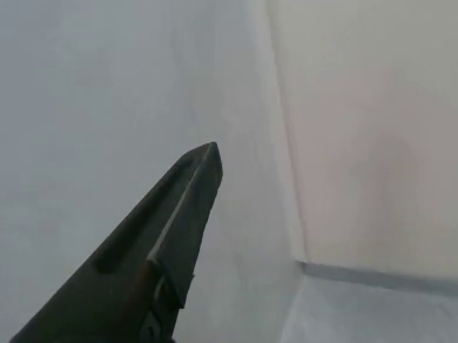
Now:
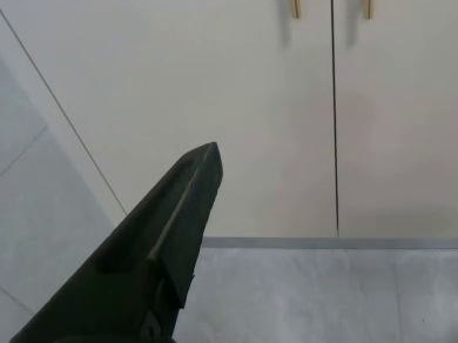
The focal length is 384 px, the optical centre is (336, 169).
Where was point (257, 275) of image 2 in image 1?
[404, 315]
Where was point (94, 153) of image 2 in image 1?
[304, 189]
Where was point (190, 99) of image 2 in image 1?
[398, 151]
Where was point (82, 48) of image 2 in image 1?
[330, 109]
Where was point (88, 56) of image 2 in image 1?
[332, 115]
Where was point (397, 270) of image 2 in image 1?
out of view
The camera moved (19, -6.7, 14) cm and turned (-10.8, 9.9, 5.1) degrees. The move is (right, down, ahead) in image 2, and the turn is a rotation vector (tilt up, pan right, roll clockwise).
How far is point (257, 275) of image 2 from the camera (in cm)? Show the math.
Match in image 1: (404, 315)
Lens distortion: small
Corrected for the turn = (404, 315) rotated by (10.8, -9.9, -5.1) degrees = (344, 232)
Shift in x = 344 - 257 = 87 px
Pixels from centre = 344 - 336 = 8 px
Depth = (focal length · move right - pixels from centre · move ahead) / shift = (384 · 19 - 8 · 14) / 87 = (7296 - 112) / 87 = 7184 / 87 = 82.6 cm
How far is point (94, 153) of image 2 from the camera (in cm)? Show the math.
Match in image 1: (304, 189)
Lens distortion: small
Corrected for the turn = (304, 189) rotated by (10.8, -9.9, -5.1) degrees = (234, 122)
Shift in x = 234 - 94 = 140 px
Pixels from centre = 234 - 336 = -102 px
Depth = (focal length · move right - pixels from centre · move ahead) / shift = (384 · 19 - (-102) · 14) / 140 = (7296 - (-1428)) / 140 = 8724 / 140 = 62.3 cm
